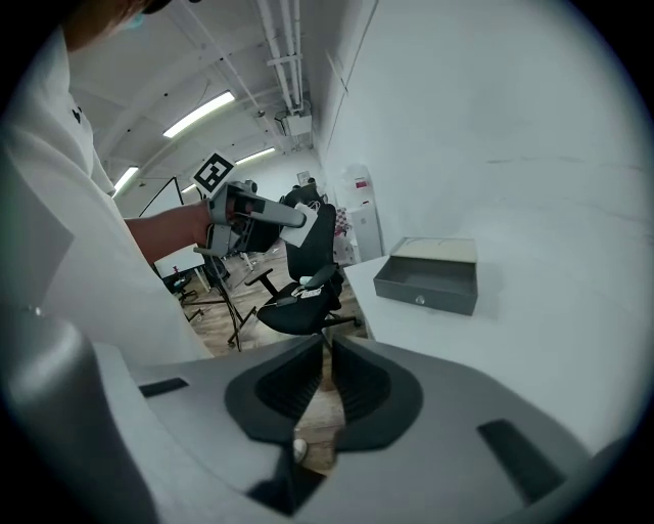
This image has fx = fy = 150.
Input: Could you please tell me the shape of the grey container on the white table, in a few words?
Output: Rectangular and box-like
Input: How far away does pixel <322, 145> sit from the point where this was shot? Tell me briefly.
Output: It's 304.6cm away.
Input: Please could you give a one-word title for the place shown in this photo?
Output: Workspace
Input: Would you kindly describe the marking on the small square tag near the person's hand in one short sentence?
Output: It has a blocky black-and-white pattern like a fiducial marker.
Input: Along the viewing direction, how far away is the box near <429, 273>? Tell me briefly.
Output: 38.9cm.
